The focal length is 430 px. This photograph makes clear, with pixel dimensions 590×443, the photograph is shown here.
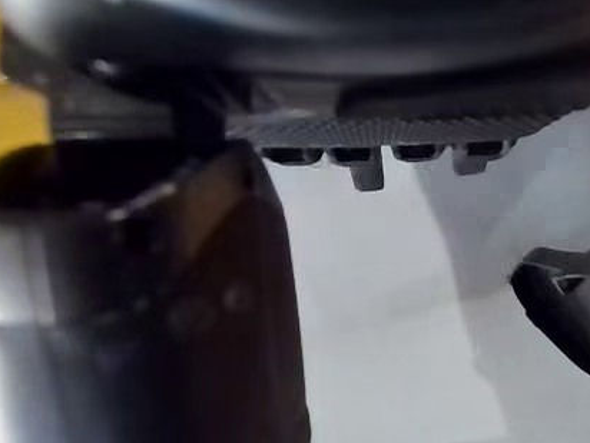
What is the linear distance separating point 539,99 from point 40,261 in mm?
63

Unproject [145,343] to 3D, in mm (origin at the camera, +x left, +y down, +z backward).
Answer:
(14, 12, -43)

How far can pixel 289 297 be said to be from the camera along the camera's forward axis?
6.4 cm

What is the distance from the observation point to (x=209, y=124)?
0.188 feet

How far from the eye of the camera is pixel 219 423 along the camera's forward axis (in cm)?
4.9

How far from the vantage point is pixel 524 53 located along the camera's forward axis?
0.051m

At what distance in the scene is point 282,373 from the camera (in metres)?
0.058

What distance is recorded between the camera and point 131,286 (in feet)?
0.138

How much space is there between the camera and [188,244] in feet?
0.151

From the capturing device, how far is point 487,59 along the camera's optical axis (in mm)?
51

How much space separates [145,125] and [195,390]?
1.23 inches

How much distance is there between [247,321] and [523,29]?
4.7 cm

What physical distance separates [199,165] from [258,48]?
0.050 ft

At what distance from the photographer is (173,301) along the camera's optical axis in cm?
4.4

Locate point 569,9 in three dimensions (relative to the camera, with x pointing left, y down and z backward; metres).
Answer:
(-0.031, -0.024, -0.046)

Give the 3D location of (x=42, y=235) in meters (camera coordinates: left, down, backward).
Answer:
(0.022, 0.001, -0.040)

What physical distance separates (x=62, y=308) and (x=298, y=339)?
3.6cm
